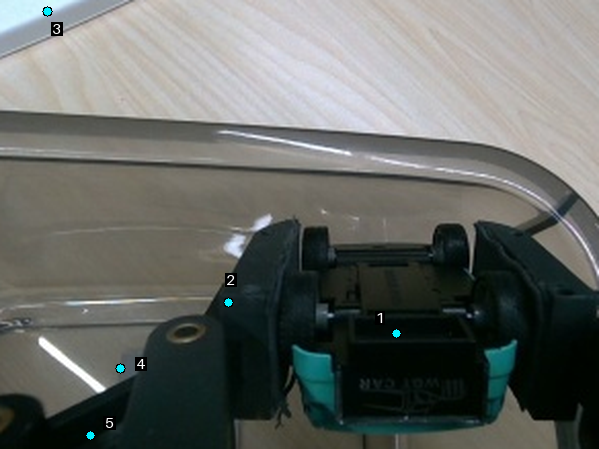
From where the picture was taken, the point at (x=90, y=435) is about 0.065 meters away.
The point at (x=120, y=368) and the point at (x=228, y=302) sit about 0.153 meters from each other.
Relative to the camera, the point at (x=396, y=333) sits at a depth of 0.070 meters.
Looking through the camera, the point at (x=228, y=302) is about 0.073 meters away.
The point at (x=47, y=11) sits 0.245 meters from the camera.
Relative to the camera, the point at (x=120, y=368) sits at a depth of 0.202 meters.
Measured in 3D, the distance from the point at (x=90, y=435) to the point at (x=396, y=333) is 0.046 meters.
